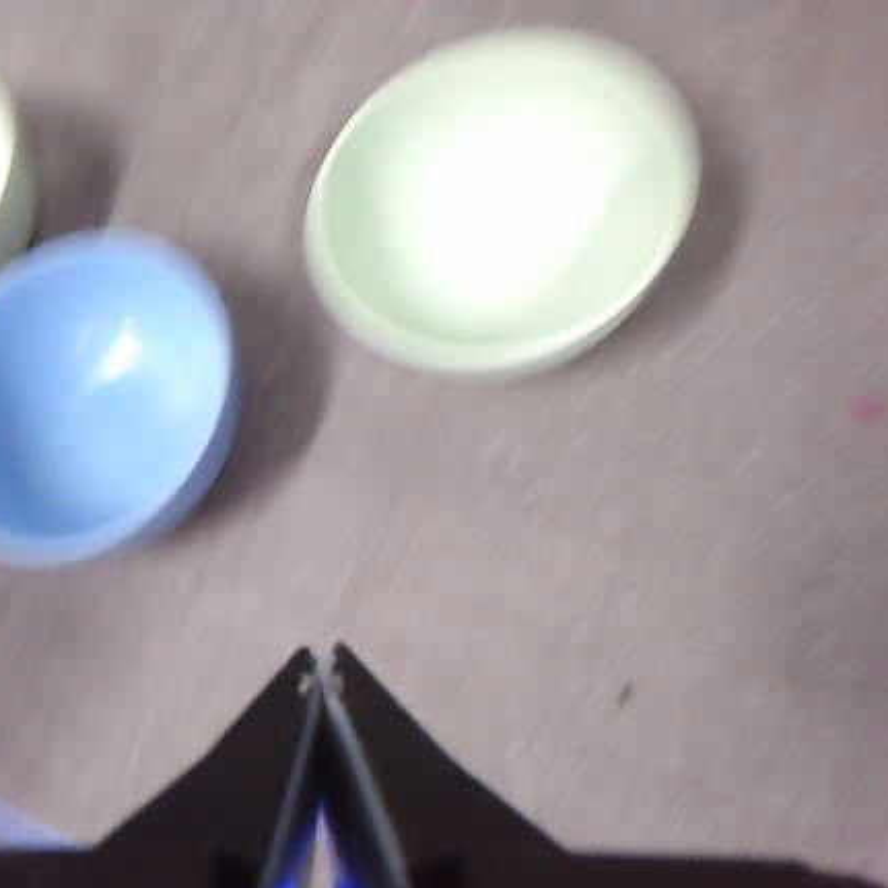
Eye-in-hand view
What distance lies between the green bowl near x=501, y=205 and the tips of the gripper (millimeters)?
303 millimeters.
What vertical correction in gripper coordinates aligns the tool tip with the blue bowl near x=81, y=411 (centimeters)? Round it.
5 centimeters down.
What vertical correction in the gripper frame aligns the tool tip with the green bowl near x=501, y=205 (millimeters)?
43 millimeters up.
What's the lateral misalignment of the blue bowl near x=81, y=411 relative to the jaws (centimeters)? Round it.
11 centimeters left.
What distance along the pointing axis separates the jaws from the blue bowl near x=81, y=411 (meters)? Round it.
0.30 meters.
